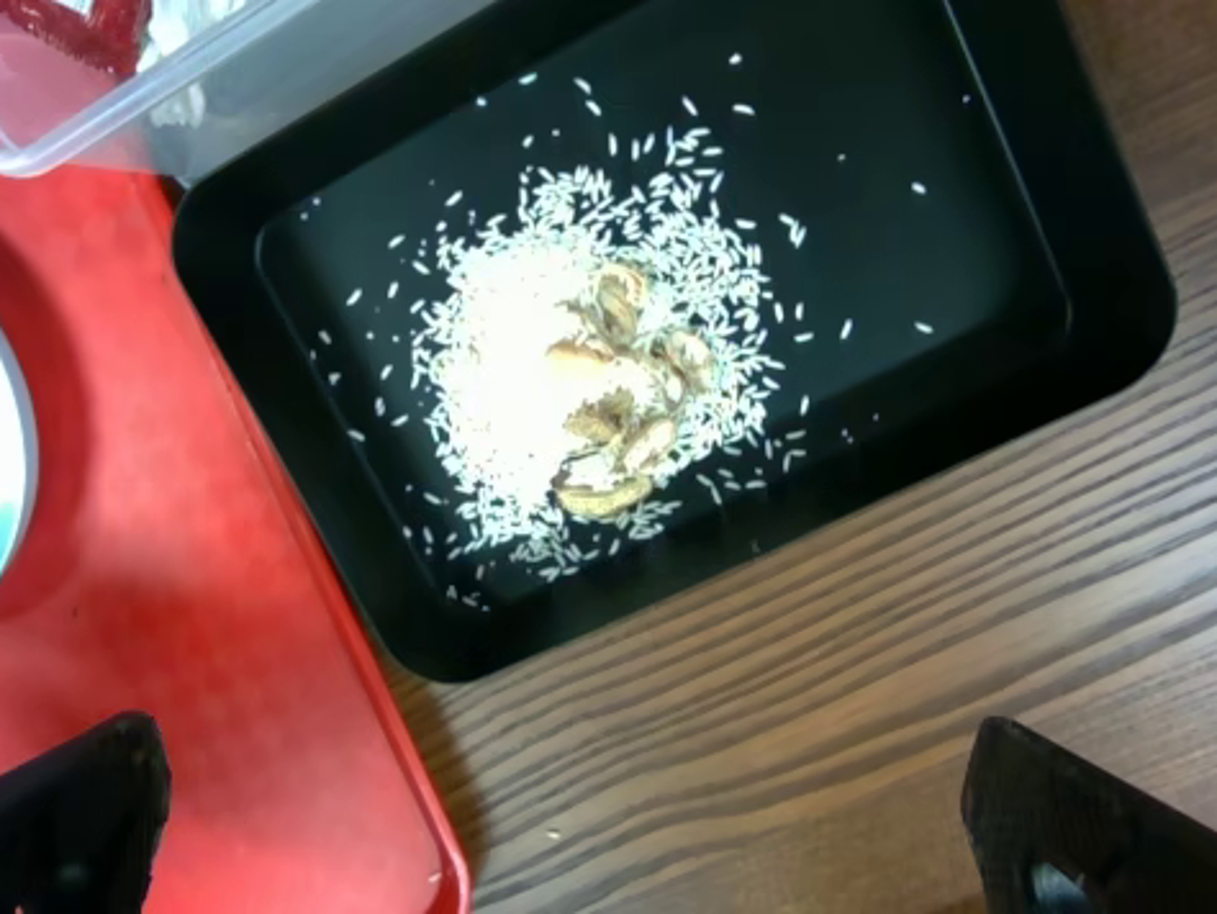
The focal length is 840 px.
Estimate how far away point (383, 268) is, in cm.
29.7
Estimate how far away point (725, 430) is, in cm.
29.6
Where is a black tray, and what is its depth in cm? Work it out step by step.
Pixel: (923, 83)
Opposite edges: (272, 439), (1083, 69)
Apparent size = sqrt((1083 - 272)^2 + (439 - 69)^2) = 891 px
Physical size: about 27.2 cm
Depth = focal length * physical size / apparent size = 840 * 27.2 / 891 = 25.6 cm
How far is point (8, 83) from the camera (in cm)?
22.2
